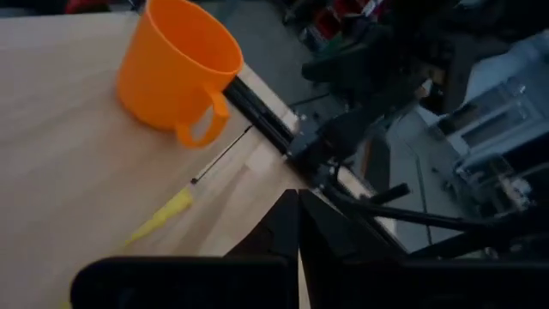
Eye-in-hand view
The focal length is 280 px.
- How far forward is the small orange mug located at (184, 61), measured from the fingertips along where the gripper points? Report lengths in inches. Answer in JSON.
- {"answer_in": 4.4}
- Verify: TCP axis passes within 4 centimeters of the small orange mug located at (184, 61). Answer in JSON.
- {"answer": false}
